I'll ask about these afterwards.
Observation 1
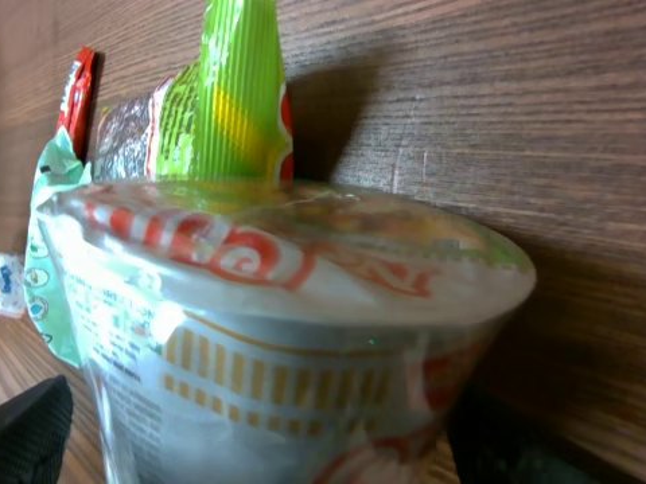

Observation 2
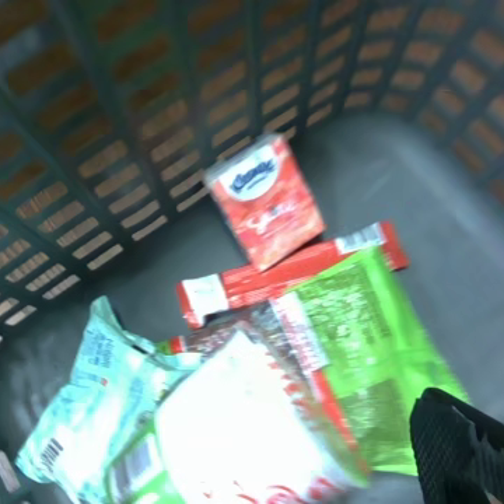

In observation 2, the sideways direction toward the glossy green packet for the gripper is right.
